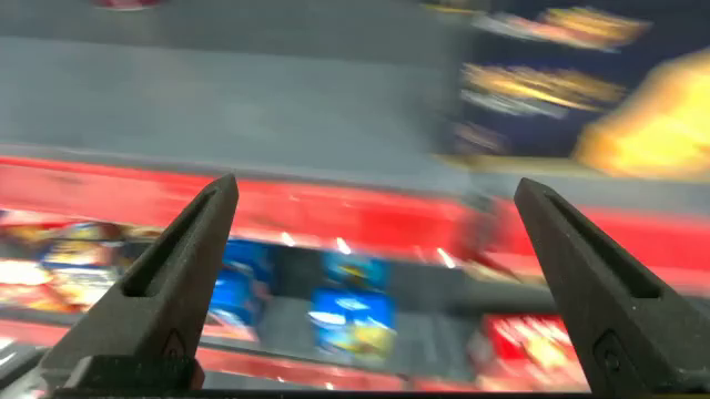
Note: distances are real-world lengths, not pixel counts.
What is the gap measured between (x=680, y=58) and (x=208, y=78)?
29.3 cm

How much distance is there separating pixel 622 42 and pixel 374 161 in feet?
0.439

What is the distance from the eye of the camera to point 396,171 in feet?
0.719

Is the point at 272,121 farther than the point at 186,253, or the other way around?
the point at 272,121

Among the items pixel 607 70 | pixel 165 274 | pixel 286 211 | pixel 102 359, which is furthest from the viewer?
pixel 286 211

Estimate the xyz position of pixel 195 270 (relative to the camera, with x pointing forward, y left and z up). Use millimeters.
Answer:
(88, 38, -18)

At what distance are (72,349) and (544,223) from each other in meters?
0.115

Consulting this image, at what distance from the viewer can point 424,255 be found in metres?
0.228

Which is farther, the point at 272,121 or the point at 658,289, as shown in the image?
the point at 272,121

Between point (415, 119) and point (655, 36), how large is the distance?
0.130 m

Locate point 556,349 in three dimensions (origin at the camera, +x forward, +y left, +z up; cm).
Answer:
(42.4, -24.0, -17.9)

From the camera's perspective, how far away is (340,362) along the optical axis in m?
0.498

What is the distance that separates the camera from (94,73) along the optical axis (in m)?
0.292

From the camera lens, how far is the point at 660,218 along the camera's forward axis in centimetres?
19.5

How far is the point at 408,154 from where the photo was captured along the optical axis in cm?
22.8

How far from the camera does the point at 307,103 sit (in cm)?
26.5

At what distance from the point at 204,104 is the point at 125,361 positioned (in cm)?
23.8

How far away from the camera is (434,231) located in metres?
0.218

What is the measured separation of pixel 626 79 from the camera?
17.0cm

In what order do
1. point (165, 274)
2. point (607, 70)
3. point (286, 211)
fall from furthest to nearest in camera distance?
point (286, 211) > point (607, 70) > point (165, 274)

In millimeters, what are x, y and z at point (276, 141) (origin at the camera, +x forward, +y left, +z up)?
(241, 51, 38)

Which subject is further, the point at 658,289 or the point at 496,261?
the point at 496,261

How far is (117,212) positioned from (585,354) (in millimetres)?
271
